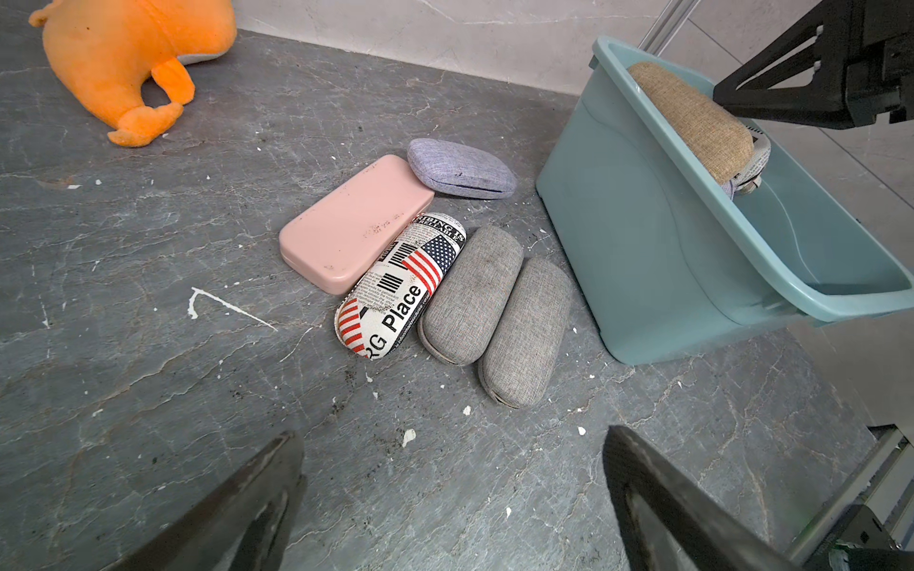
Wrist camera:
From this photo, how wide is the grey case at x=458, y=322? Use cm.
5.9 cm

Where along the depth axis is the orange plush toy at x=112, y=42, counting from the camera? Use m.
0.281 m

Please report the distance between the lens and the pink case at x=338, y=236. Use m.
0.277 m

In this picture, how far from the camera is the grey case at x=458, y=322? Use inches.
10.5 in

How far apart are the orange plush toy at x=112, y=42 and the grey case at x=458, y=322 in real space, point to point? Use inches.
15.0 in

